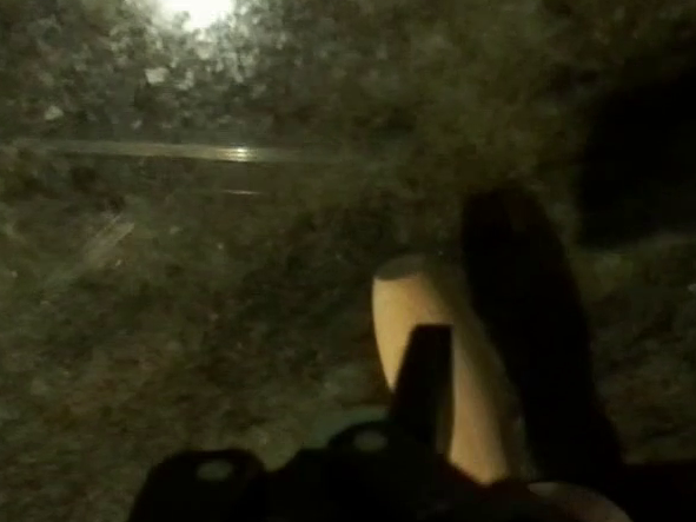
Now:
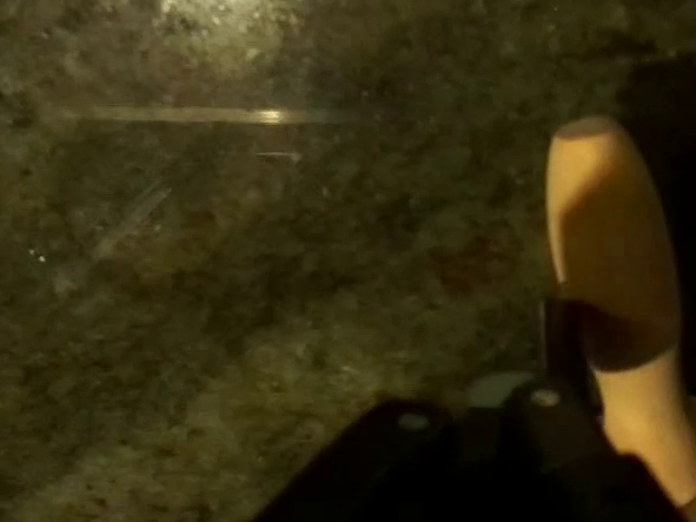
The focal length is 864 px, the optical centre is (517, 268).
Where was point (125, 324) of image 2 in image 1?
[55, 450]
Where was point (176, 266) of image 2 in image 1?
[103, 403]
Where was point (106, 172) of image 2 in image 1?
[40, 321]
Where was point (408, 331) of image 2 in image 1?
hidden
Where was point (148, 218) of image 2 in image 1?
[78, 361]
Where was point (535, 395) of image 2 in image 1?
on the gripper
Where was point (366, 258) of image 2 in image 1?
[277, 402]
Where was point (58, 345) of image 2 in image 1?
out of view
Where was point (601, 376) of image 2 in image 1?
moved
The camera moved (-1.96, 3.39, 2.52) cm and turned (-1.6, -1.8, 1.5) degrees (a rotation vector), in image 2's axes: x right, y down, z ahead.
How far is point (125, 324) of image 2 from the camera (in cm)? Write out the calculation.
Same point in image 1: (55, 450)
Lens distortion: small
With the camera's turn undone = (55, 450) rotated by (1.6, 1.8, -1.5) degrees = (96, 434)
Parallax in y = 434 - 324 = 110 px
Pixels from centre = 434 - 268 = 166 px
Depth = (focal length · move down - pixels from centre · move ahead) / parallax = (864 · 3.39 - 166 · 2.52) / 110 = (2928.96 - 418.32) / 110 = 2510.64 / 110 = 22.8 cm
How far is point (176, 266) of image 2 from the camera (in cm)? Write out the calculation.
Same point in image 1: (103, 403)
Lens distortion: small
With the camera's turn undone = (103, 403) rotated by (1.6, 1.8, -1.5) degrees = (141, 387)
Parallax in y = 387 - 266 = 121 px
Pixels from centre = 387 - 268 = 119 px
Depth = (focal length · move down - pixels from centre · move ahead) / parallax = (864 · 3.39 - 119 · 2.52) / 121 = (2928.96 - 299.88) / 121 = 2629.08 / 121 = 21.7 cm
